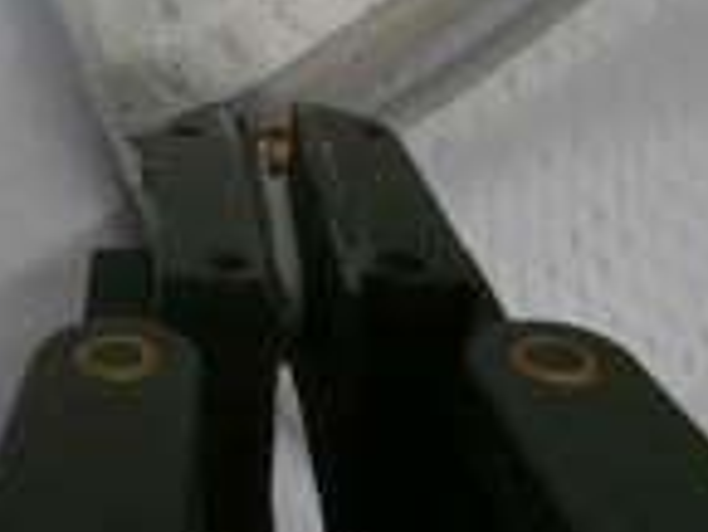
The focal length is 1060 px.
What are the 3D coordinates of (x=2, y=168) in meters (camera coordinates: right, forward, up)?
(-0.040, 0.115, 0.011)

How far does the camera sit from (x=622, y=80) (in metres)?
0.183

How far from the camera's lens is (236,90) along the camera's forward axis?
126mm

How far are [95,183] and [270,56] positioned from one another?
0.098 ft

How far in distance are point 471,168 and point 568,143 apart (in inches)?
0.87

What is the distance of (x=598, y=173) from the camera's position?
0.179m

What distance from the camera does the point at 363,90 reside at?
0.487 feet

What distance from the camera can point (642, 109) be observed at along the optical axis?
18.6 cm

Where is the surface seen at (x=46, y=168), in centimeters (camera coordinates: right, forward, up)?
(-3.4, 11.4, 1.1)

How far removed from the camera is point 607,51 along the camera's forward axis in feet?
0.594

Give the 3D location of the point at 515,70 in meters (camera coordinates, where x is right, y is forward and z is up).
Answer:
(0.024, 0.169, 0.030)

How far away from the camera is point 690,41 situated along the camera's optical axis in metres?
0.195

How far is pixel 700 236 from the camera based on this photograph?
19.5 centimetres

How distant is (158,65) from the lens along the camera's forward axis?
0.383 ft
